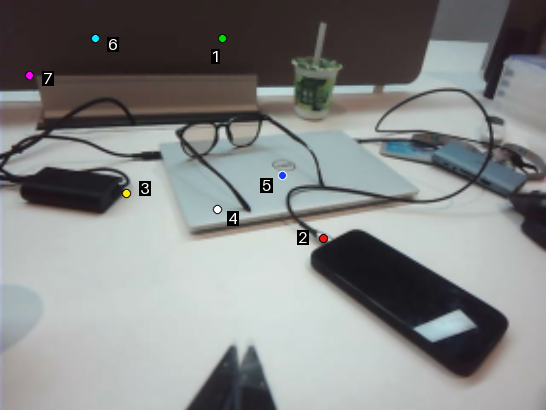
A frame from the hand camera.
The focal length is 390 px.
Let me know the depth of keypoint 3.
17.8 inches

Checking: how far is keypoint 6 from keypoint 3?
13.8 inches

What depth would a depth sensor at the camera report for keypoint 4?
16.5 inches

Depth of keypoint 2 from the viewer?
15.8 inches

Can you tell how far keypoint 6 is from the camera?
25.5 inches

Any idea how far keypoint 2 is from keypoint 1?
19.4 inches

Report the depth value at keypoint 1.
28.3 inches

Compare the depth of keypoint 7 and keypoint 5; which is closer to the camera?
keypoint 5

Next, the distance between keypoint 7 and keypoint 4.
18.5 inches

